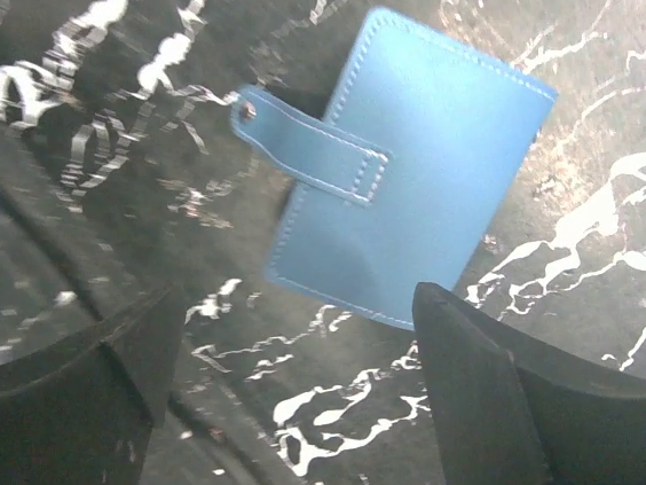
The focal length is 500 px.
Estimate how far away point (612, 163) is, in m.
0.191
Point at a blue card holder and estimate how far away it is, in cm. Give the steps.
Location: (415, 178)
Opposite edges: (297, 288), (431, 28)
Apparent span = sqrt((431 - 297)**2 + (288 - 28)**2) = 292 px
Real span ~ 10.3 cm
Depth = focal length * real span / apparent span = 500 * 10.3 / 292 = 17.6 cm
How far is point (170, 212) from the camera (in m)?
0.231
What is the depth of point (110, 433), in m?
0.099
